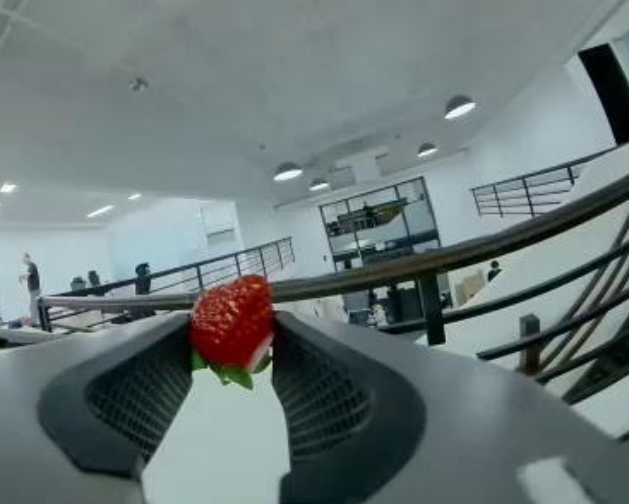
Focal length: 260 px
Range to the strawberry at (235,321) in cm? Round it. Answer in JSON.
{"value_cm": 10}
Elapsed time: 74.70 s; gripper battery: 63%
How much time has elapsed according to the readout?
The elapsed time is 74.70 s.
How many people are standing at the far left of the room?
There is one person standing at the far left.
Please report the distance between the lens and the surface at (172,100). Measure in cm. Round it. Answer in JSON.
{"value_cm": 299}
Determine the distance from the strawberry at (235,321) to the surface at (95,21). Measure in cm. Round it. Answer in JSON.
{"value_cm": 312}
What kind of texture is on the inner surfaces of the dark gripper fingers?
a grid-like mesh
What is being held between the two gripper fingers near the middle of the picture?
a red strawberry
